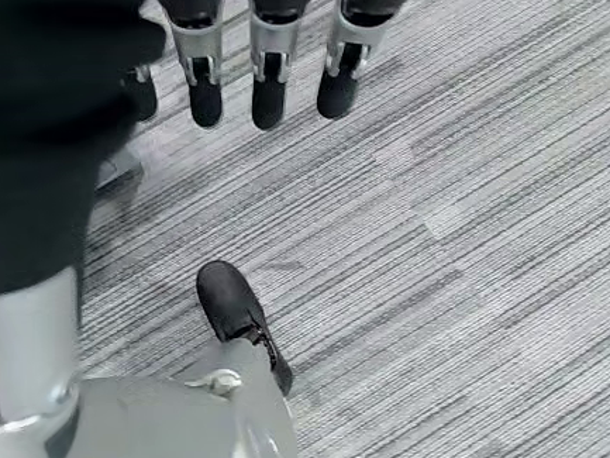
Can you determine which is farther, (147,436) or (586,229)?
(586,229)

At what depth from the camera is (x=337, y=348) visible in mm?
575

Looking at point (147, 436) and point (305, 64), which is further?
point (305, 64)

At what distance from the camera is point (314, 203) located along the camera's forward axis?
0.601 meters

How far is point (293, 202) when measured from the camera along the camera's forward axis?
1.964 ft

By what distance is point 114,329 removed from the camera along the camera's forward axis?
538 mm

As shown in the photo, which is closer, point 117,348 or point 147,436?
point 147,436

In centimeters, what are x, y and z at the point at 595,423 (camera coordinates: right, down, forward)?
(33.8, 23.0, 59.2)

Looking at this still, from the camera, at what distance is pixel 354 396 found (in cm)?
56.6

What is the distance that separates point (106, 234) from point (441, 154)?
1.521ft

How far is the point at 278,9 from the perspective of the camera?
0.447 feet

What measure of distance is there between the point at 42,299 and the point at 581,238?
2.248 ft

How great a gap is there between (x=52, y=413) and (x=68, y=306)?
3.1 cm

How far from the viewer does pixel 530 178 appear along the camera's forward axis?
0.643 metres

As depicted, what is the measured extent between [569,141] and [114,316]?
64.2cm

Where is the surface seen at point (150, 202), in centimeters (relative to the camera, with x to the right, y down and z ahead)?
(-21.0, -3.7, 57.7)

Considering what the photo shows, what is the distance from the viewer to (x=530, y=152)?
64.8 centimetres

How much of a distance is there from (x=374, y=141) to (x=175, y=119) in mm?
278

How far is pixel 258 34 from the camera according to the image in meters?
0.162

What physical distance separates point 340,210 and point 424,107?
0.616 ft

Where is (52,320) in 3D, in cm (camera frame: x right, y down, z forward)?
(-4.6, 1.7, 7.5)
